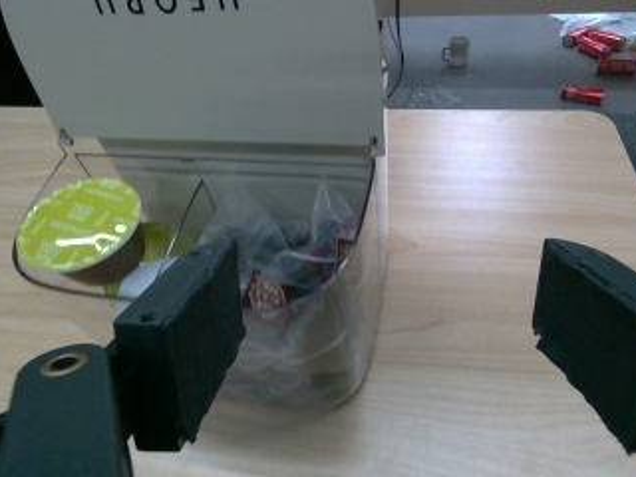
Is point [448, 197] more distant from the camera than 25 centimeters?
yes

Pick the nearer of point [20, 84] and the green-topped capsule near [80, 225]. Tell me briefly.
It looks like the green-topped capsule near [80, 225] is nearer.

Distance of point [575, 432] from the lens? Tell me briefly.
It's about 20.8 centimeters away.

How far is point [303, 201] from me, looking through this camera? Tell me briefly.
21.6 centimeters, roughly.

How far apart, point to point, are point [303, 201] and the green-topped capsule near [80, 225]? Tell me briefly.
approx 9.9 centimeters

